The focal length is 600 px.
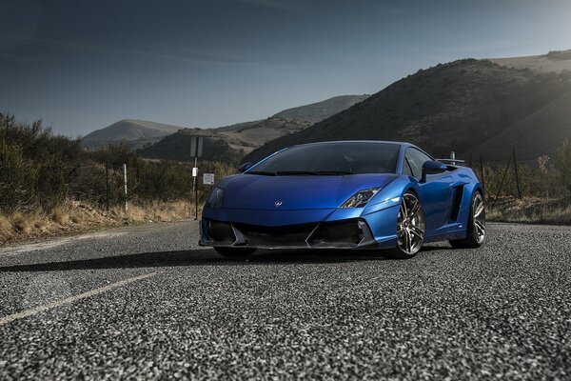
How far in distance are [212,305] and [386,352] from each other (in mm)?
1434

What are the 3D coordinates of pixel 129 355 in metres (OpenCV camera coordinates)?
(-0.69, 0.73, 2.67)

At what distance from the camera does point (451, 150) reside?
61125 millimetres

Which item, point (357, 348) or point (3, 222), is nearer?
point (357, 348)

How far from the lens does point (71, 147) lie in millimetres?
21422

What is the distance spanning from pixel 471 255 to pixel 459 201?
38.0 inches

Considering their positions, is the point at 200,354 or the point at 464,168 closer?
the point at 200,354

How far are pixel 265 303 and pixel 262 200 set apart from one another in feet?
7.47

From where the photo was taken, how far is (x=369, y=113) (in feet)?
257

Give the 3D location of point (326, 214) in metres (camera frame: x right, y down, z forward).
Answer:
(0.39, 0.23, 5.69)

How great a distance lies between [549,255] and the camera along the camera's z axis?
6.58m

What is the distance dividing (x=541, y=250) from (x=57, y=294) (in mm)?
5431

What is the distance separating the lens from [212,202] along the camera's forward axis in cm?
634

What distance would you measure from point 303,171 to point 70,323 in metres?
3.68

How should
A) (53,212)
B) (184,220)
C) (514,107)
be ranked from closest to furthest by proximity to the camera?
(53,212)
(184,220)
(514,107)

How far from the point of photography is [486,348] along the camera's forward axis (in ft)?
8.97

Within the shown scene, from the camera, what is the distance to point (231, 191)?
631cm

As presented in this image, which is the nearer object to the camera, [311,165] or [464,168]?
[311,165]

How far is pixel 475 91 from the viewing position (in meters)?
72.2

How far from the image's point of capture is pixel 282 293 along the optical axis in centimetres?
416

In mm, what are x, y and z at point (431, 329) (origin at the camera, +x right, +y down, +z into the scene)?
(753, 714, 3094)

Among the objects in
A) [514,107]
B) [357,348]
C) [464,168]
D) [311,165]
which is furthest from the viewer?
[514,107]

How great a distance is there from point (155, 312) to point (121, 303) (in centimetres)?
44
